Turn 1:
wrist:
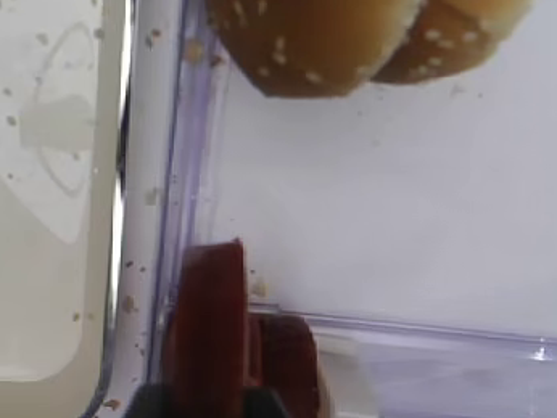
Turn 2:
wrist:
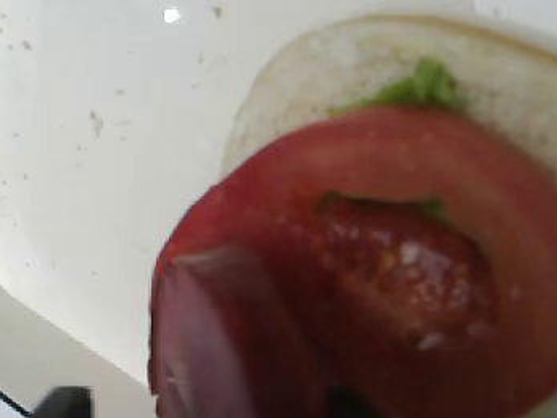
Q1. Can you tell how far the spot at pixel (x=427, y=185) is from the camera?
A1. 126 millimeters

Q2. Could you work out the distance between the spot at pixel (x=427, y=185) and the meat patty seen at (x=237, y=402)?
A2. 45 millimeters

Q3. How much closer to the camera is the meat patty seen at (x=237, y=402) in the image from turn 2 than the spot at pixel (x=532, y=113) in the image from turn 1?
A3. 126 millimeters

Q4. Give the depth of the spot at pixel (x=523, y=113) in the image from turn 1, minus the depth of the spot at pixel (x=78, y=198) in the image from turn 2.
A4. 31 millimeters

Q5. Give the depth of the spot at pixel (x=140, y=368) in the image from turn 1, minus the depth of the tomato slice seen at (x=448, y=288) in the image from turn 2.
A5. 116 millimeters

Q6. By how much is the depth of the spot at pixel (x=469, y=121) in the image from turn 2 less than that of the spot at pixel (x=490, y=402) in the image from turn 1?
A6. 131 millimeters

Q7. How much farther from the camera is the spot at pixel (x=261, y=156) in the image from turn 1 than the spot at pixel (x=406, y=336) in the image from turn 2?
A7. 97 millimeters

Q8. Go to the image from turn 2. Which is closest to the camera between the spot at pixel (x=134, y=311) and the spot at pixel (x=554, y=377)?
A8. The spot at pixel (x=554, y=377)

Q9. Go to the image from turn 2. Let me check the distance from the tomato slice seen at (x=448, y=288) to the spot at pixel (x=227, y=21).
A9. 75 millimeters

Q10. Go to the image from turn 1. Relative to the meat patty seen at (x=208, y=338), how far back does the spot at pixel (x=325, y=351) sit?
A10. 131 millimeters

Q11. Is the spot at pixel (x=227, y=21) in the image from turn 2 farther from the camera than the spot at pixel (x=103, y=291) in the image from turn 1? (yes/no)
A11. No

